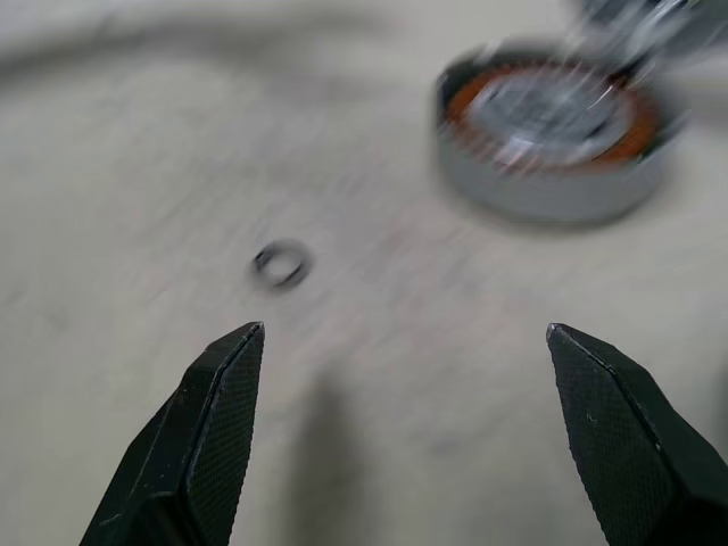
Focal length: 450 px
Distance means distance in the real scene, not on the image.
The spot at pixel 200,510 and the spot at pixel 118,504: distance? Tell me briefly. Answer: roughly 1.1 centimeters
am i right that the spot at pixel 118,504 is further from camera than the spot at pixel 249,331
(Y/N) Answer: N
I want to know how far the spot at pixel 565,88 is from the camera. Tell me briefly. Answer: I'd say 18.9 centimeters.
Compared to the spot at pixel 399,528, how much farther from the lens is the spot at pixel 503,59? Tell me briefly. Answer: I'd say 9.7 centimeters.
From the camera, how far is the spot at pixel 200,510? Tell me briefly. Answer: The camera is 6.4 centimeters from the spot at pixel 200,510.
